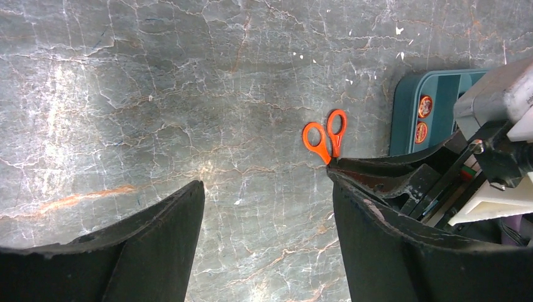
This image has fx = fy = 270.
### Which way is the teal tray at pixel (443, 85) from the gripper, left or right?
Should be right.

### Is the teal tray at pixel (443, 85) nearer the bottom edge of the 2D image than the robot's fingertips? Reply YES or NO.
NO.

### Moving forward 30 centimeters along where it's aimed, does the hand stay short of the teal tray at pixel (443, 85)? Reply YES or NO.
NO

